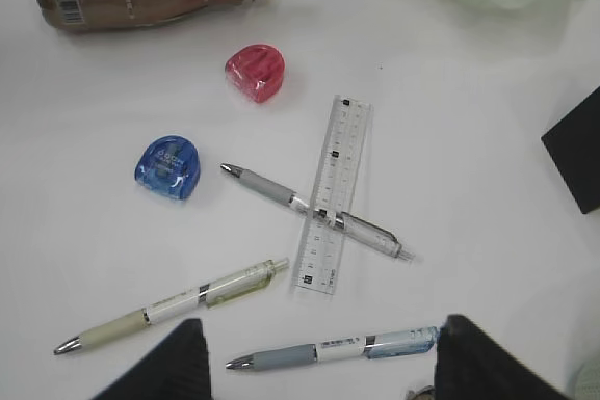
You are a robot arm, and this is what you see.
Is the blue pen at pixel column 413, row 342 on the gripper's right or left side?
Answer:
Right
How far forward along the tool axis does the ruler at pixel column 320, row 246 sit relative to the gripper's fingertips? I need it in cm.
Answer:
21.6cm
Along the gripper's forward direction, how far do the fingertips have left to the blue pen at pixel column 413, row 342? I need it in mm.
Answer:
172mm
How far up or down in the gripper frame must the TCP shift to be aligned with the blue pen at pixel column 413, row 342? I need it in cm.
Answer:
13.6cm down
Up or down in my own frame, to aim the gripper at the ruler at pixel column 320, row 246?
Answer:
Down
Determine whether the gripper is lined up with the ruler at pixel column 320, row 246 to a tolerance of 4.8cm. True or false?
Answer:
False
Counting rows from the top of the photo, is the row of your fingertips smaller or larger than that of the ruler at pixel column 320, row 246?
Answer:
Larger
